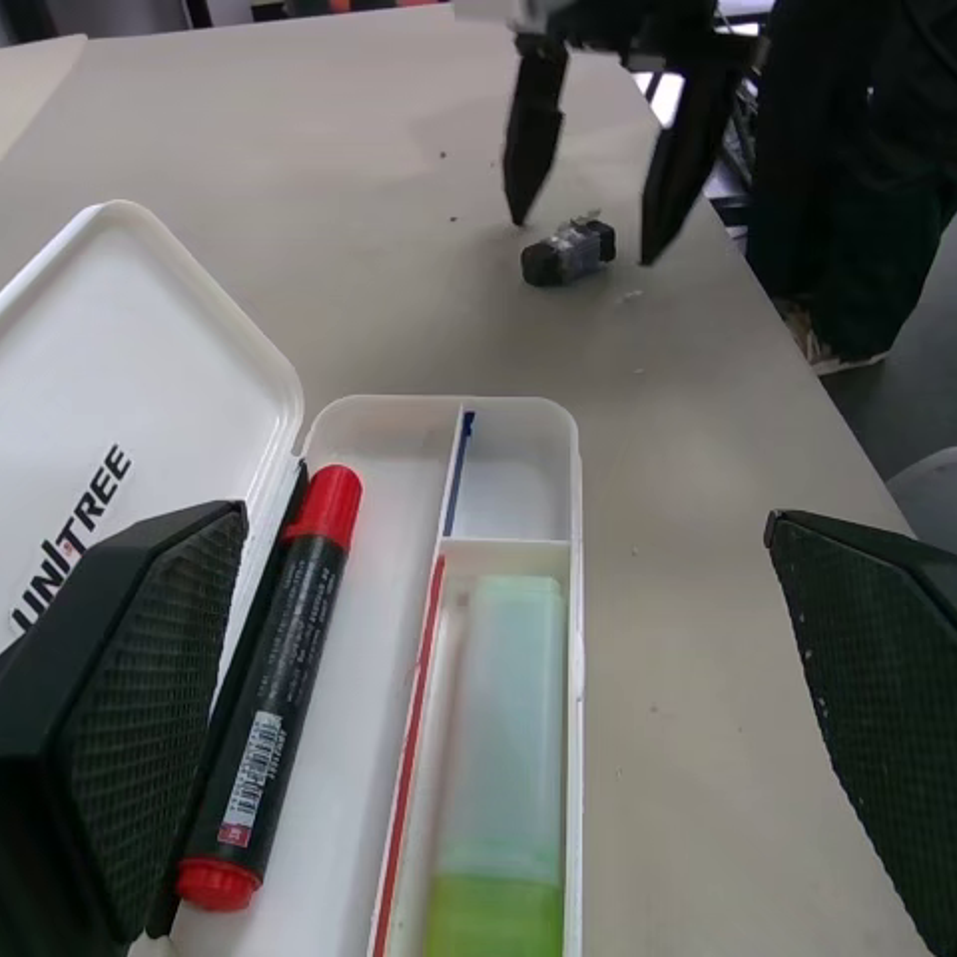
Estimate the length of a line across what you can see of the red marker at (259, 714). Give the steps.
Physical size ≈ 12.2 cm
Opposite edges: (209, 909), (323, 467)
Apparent size = √((323 − 209)² + (909 − 467)²) = 456 px
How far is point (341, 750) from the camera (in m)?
0.19
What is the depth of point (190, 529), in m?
0.09
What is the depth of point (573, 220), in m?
0.33
